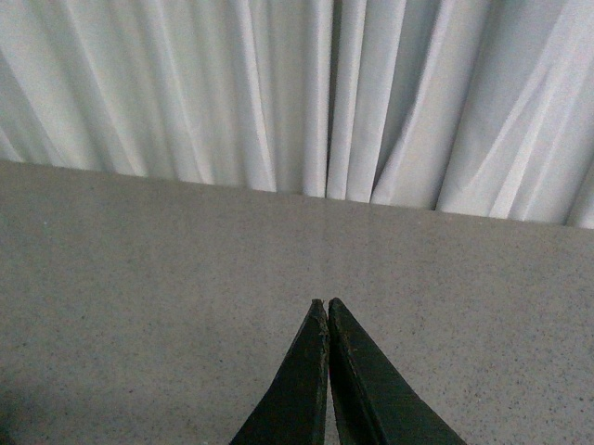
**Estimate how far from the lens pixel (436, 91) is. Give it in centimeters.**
Around 47.3 cm

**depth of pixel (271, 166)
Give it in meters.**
Around 0.617 m

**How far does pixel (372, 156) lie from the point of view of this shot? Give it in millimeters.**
Around 536 mm

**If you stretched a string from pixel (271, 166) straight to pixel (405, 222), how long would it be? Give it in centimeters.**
Around 23.4 cm

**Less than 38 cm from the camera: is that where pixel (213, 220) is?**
No

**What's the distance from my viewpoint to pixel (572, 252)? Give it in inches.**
Around 19.2 in

